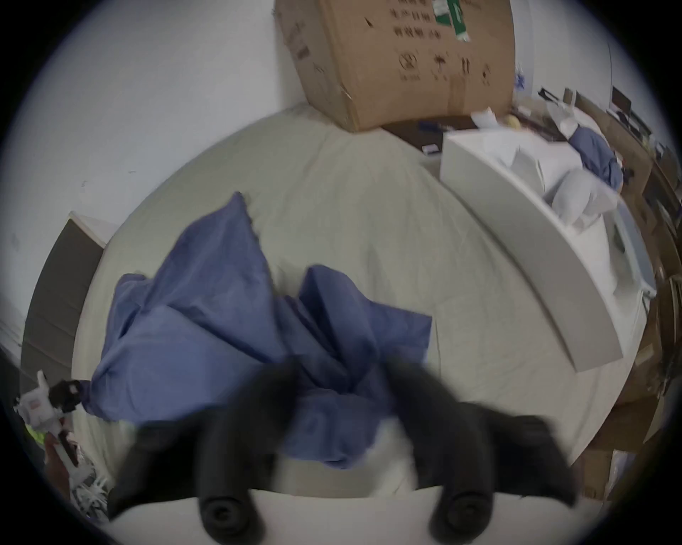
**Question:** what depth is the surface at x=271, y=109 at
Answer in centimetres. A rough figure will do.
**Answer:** Around 67 centimetres.

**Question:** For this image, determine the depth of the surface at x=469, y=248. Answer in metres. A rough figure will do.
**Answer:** Around 0.17 metres.

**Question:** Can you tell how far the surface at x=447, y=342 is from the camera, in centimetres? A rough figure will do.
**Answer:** Around 14 centimetres.

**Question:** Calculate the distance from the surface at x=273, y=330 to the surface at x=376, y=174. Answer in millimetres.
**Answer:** Around 233 millimetres.

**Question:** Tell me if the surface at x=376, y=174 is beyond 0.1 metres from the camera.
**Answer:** Yes.

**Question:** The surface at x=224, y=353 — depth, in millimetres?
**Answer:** Around 184 millimetres.

